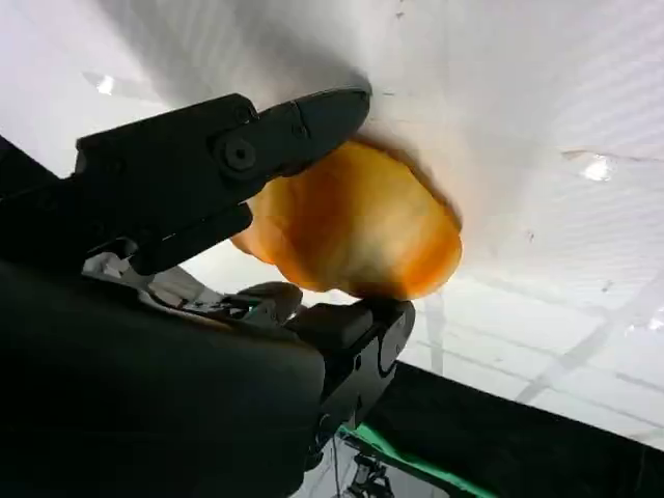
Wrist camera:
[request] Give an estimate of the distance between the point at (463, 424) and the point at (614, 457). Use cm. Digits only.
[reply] 22
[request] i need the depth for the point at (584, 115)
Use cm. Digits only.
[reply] 10
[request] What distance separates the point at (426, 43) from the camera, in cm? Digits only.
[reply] 10
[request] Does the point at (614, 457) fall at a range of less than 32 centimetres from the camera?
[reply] no
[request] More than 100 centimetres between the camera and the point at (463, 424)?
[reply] no
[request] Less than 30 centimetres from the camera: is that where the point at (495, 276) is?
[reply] yes
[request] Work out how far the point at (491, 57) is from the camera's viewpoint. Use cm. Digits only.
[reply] 10
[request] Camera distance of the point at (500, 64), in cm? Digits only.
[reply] 10
